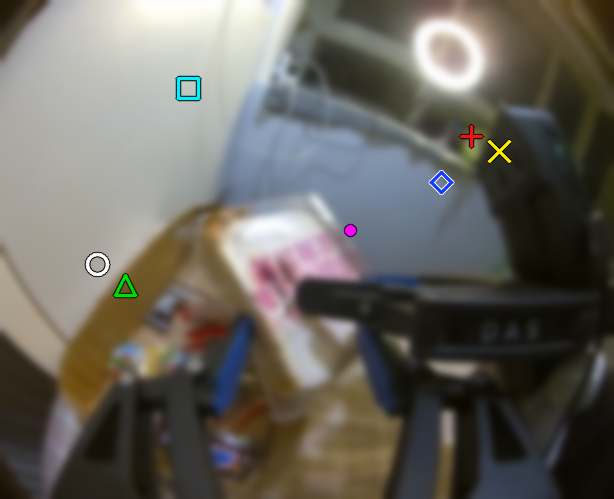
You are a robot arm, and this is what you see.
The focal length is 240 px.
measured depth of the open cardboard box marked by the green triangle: 16.3 centimetres
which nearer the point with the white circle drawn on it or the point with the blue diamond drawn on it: the point with the white circle drawn on it
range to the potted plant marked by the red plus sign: 56.0 centimetres
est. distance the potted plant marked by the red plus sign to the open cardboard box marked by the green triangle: 86.7 centimetres
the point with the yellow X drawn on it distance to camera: 9.2 centimetres
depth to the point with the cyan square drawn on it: 25.1 centimetres
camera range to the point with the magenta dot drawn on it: 77.3 centimetres
